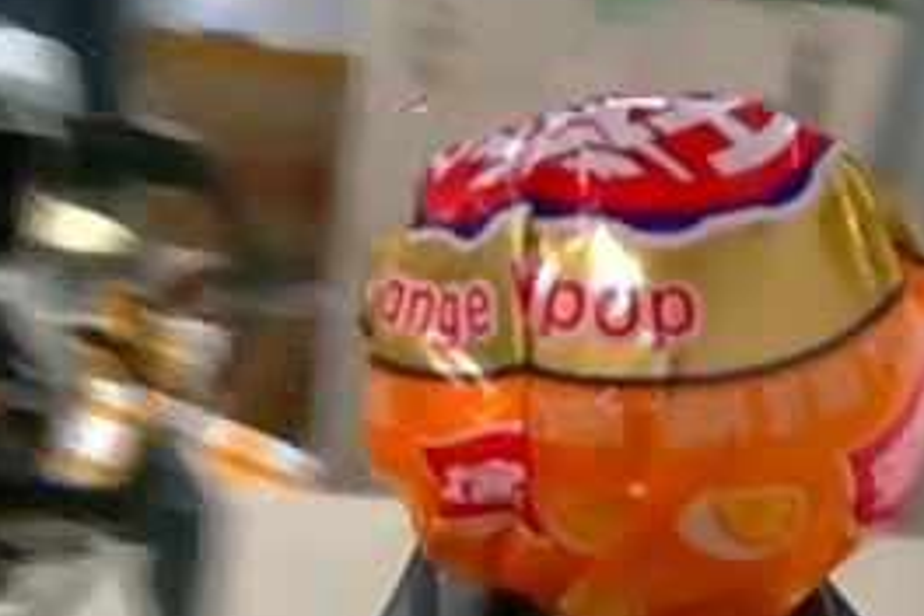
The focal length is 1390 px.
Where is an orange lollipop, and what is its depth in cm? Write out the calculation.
Location: (659, 372)
Endpoints: (427, 549), (856, 173)
Size in the image = sqrt((856 - 427)^2 + (549 - 173)^2) = 570 px
Real size: about 2.8 cm
Distance = focal length * real size / size in the image = 1390 * 2.8 / 570 = 6.8 cm
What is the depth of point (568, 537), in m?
0.066
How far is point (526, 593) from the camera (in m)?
0.069
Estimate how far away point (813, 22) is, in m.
0.942
